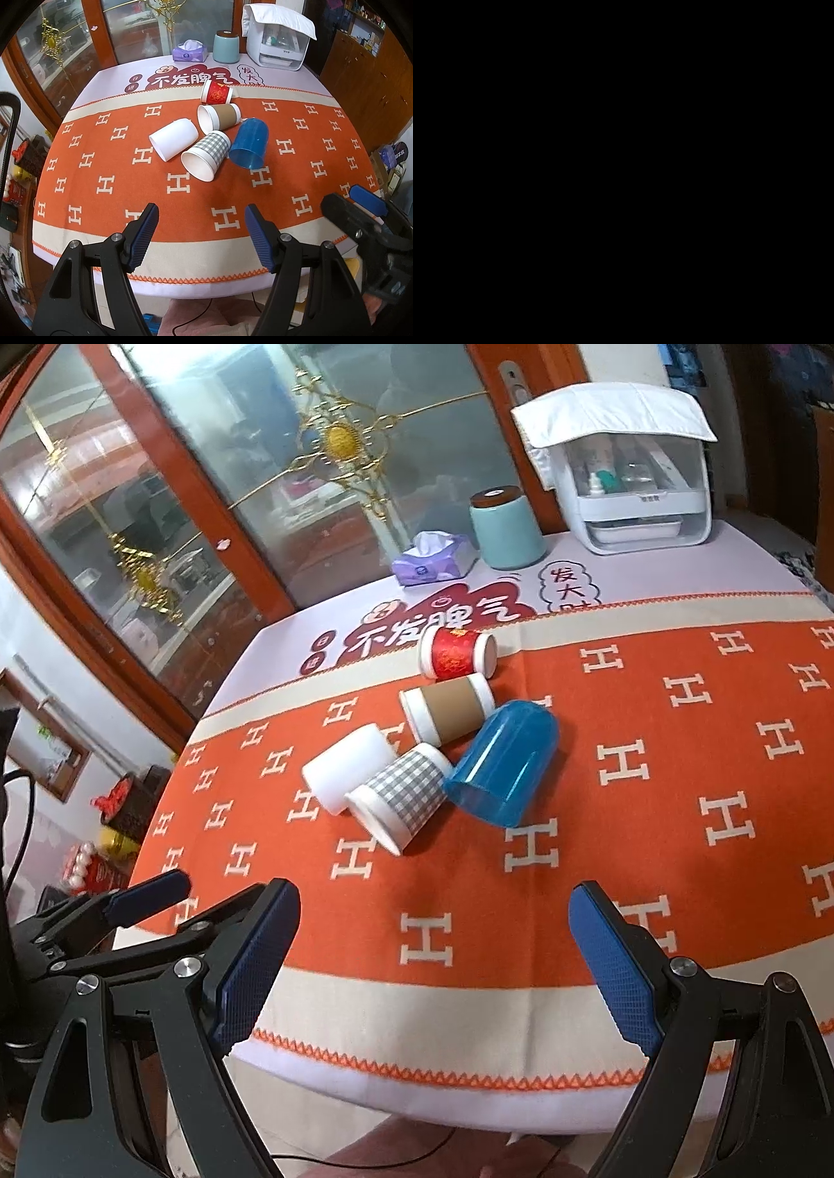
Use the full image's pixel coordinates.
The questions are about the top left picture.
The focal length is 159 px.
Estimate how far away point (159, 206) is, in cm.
31.1
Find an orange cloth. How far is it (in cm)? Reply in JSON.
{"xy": [103, 155], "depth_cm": 37.3}
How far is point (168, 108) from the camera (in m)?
0.451
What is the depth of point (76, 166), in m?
0.356
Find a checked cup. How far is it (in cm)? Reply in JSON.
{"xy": [207, 155], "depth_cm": 28.9}
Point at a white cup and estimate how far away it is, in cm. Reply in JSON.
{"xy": [174, 142], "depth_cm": 33.0}
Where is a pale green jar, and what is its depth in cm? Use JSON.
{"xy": [226, 47], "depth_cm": 53.2}
